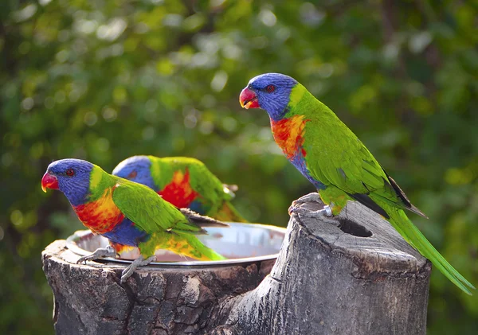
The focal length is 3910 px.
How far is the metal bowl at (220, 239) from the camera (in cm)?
338.1
